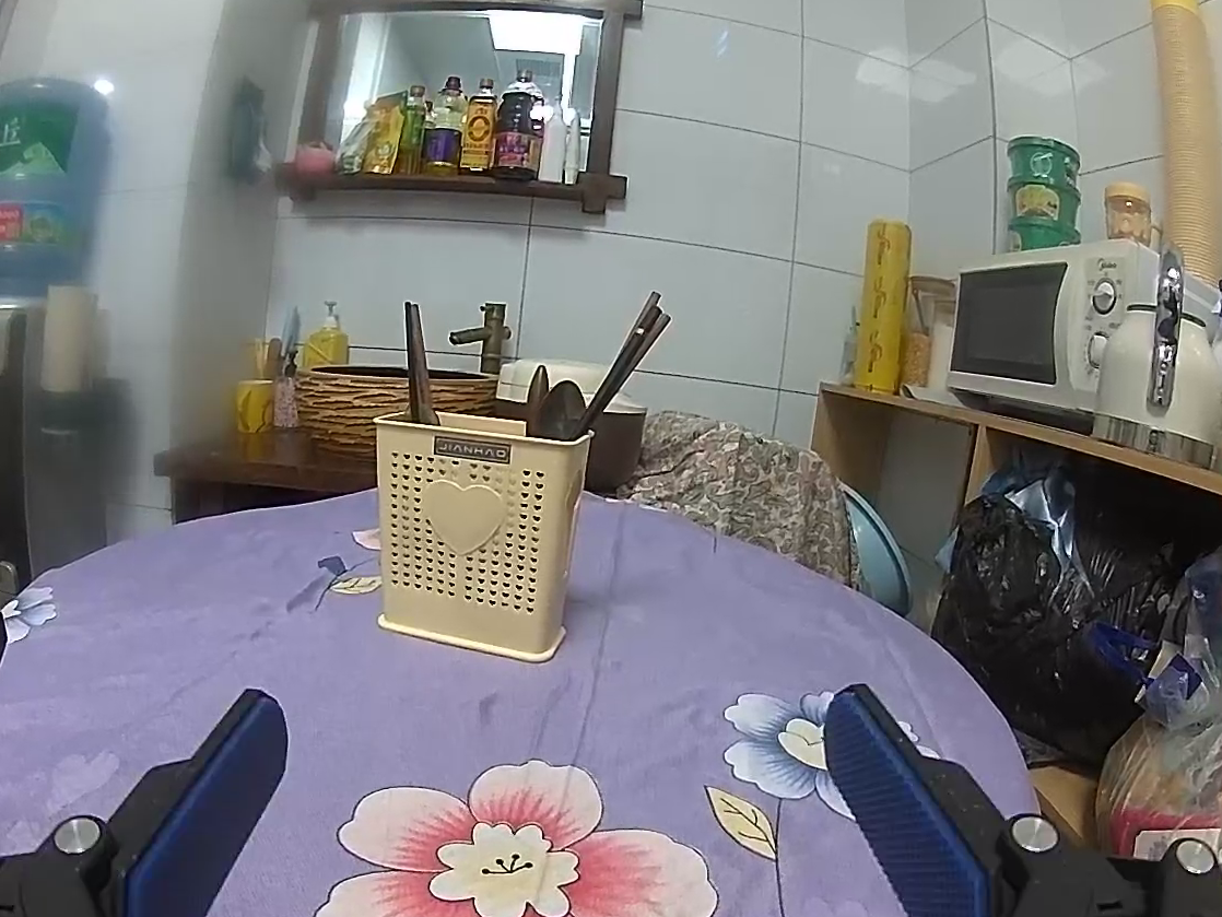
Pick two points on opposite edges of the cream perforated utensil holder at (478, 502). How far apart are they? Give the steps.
Actual size ≈ 13.4 cm
Edges: (380, 521), (571, 547)
Size in pixels = √((571 - 380)² + (547 - 521)²) = 193 px
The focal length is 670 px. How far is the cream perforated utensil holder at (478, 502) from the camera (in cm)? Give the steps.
Distance = focal length · actual size / size in pixels = 670 · 13.4 / 193 = 46.5 cm
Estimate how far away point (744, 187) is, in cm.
134.8
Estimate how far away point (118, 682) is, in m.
0.343
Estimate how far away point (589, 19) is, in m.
1.251
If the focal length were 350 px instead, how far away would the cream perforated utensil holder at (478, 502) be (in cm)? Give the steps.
Distance = focal length · actual size / size in pixels = 350 · 13.4 / 193 = 24.3 cm
